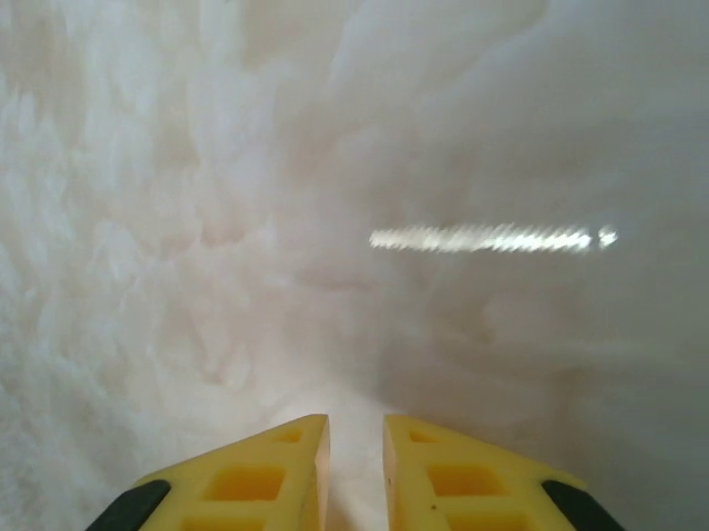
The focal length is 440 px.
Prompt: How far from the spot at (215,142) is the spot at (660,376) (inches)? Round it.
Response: 4

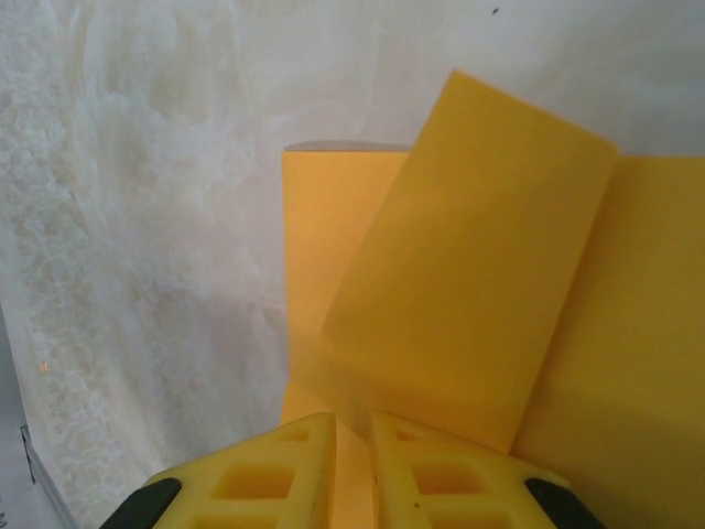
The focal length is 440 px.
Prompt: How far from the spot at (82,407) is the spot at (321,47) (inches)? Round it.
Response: 11

